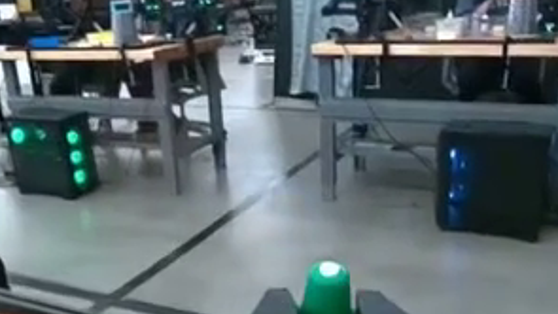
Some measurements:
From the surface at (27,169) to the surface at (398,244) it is 2.26 meters.
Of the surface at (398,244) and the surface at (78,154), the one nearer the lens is the surface at (398,244).
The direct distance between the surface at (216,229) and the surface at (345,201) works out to 0.74 meters.
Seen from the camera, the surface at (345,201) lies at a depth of 3.35 meters.
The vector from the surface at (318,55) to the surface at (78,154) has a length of 1.51 meters.
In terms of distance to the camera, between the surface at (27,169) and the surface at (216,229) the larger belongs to the surface at (27,169).
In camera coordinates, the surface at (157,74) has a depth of 3.45 meters.
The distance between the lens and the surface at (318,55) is 3.20 meters.
